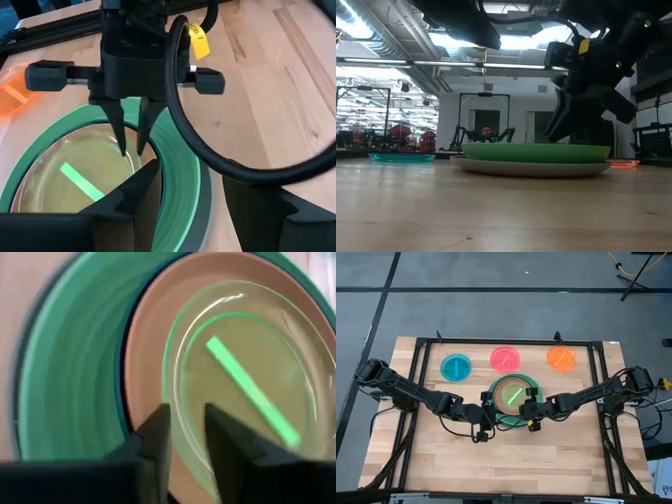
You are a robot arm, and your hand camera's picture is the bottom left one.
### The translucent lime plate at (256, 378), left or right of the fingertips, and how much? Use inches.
2.4 in right

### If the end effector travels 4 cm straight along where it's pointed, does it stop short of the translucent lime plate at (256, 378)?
Yes

